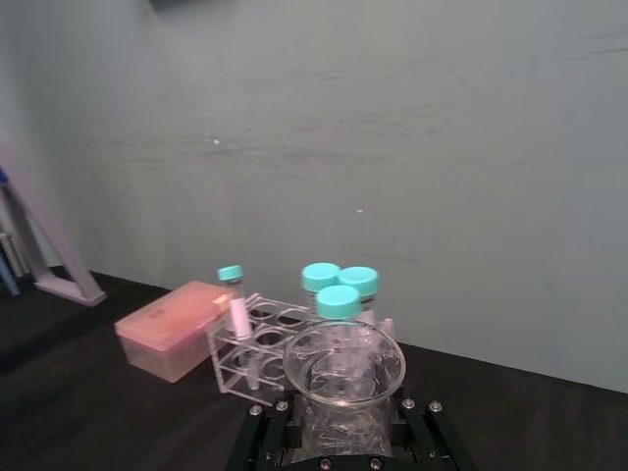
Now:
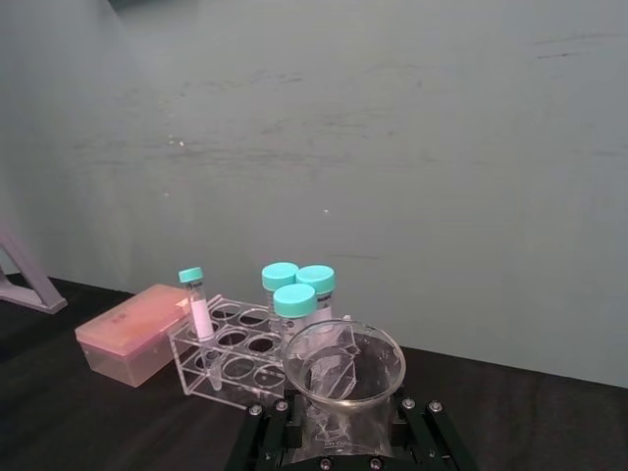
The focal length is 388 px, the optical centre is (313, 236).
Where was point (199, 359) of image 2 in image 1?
[236, 358]
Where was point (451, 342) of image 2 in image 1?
[488, 349]
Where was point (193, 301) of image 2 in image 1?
[232, 299]
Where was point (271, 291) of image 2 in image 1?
[313, 292]
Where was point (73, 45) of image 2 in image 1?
[115, 46]
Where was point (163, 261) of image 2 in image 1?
[196, 257]
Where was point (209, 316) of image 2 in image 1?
[247, 315]
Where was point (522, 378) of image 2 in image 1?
[573, 391]
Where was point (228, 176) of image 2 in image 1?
[262, 174]
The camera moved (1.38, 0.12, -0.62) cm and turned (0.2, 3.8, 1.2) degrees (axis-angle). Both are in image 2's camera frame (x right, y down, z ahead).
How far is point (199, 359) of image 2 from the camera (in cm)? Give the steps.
Same point in image 1: (236, 358)
Lens distortion: small
Corrected for the turn = (236, 358) rotated by (-0.2, -3.8, -1.2) degrees = (211, 363)
Disparity in x = 211 - 199 = 12 px
Pixels from centre = 211 - 313 = -102 px
Depth = (focal length · move right - pixels from centre · move ahead) / disparity = (388 · 1.38 - (-102) · (-0.62)) / 12 = (535.44 - 63.24) / 12 = 472.2 / 12 = 39.4 cm
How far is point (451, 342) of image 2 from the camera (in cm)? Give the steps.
Same point in image 1: (488, 349)
Lens distortion: small
Corrected for the turn = (488, 349) rotated by (-0.2, -3.8, -1.2) degrees = (460, 344)
Disparity in x = 460 - 451 = 9 px, too small to triangulate
Depth by eye ≈ 72.3 cm
